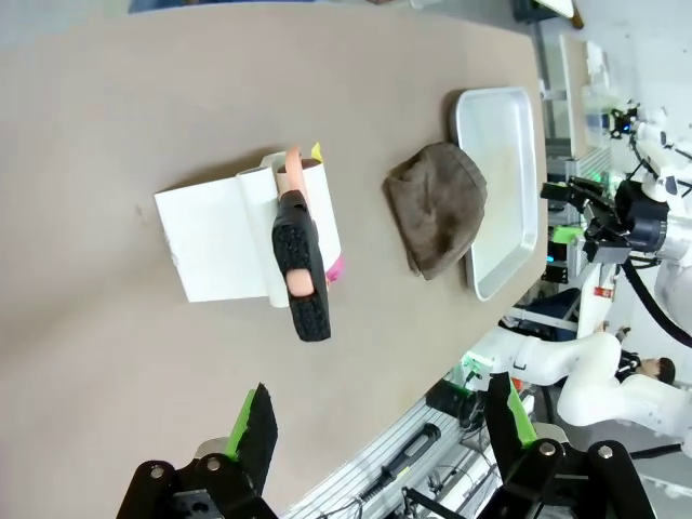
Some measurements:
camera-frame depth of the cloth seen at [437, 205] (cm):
53
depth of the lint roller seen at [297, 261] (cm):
22
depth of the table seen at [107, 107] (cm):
26
